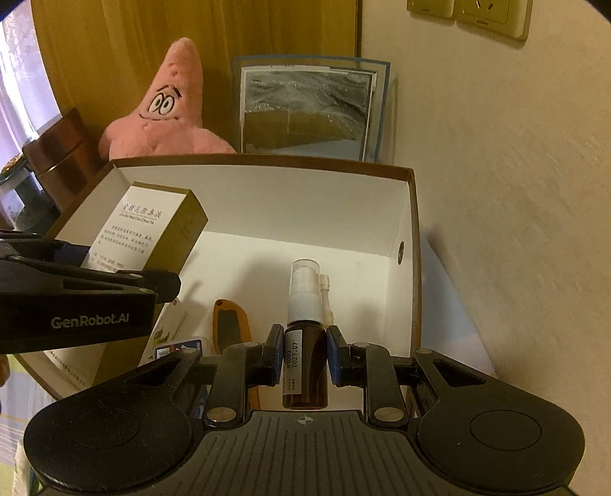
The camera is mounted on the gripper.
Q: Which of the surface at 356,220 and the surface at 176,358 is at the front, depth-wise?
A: surface at 176,358
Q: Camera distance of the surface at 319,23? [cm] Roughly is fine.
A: 31
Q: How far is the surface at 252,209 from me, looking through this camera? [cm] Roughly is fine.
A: 29
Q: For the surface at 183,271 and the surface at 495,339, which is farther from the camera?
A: surface at 183,271
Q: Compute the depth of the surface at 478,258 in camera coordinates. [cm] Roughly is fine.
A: 24
